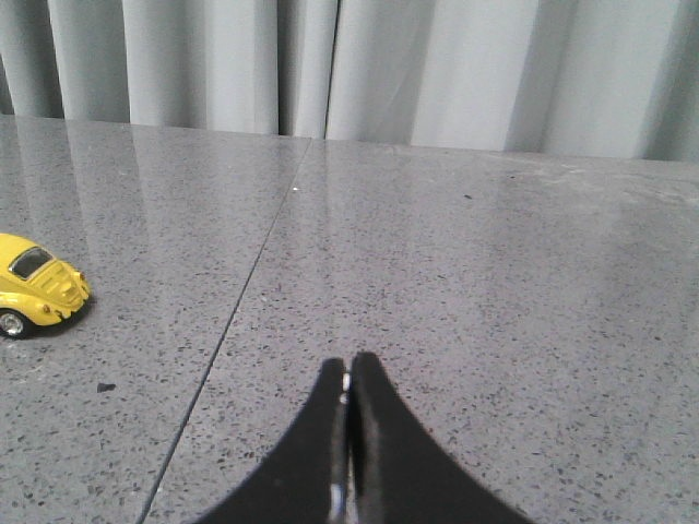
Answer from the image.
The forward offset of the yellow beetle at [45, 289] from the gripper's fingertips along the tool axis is 14.5 cm.
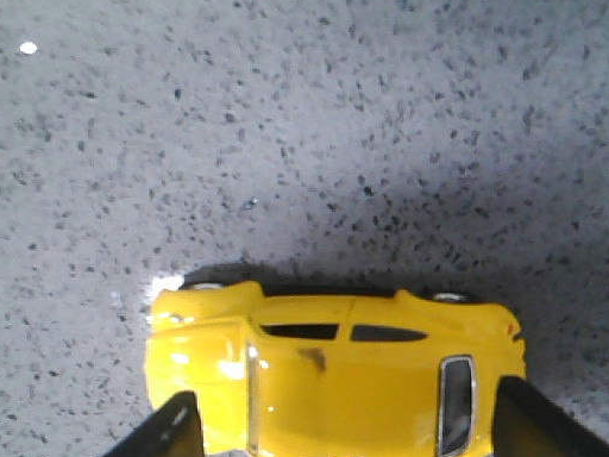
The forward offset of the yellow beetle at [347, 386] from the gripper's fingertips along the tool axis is 2.1 cm.
